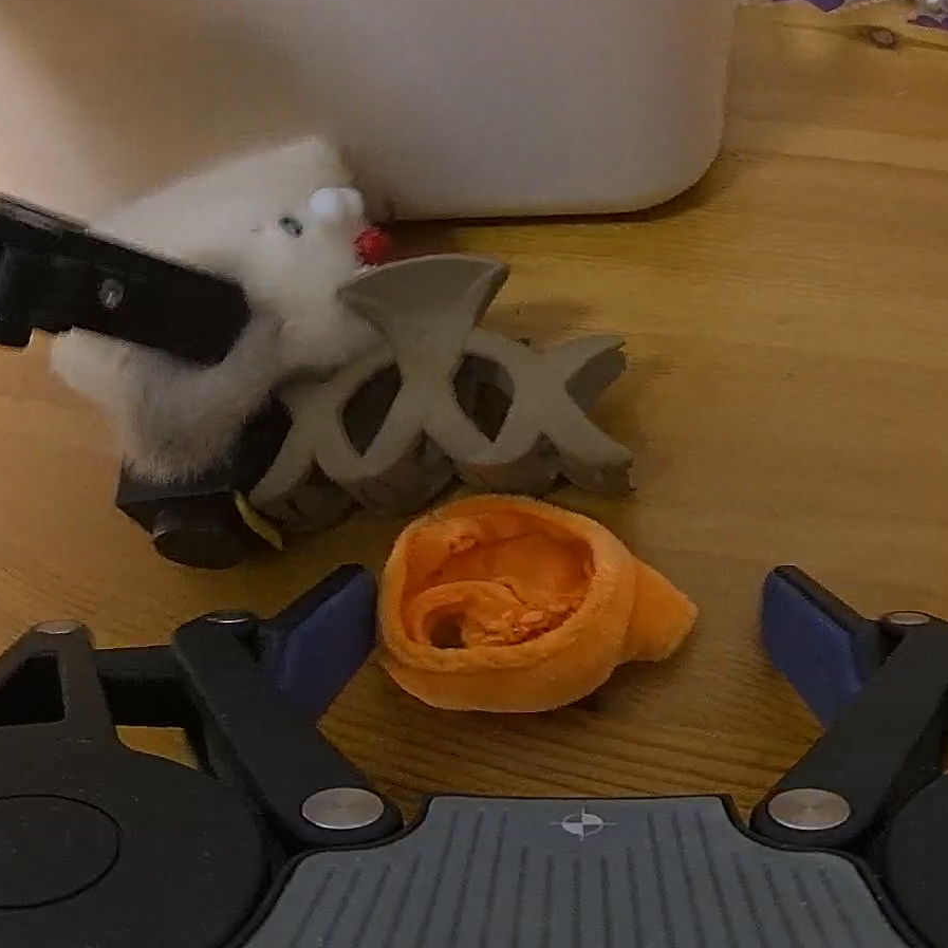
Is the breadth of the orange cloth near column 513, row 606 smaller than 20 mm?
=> nope
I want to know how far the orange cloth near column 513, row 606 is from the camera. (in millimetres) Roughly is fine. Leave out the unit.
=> 134
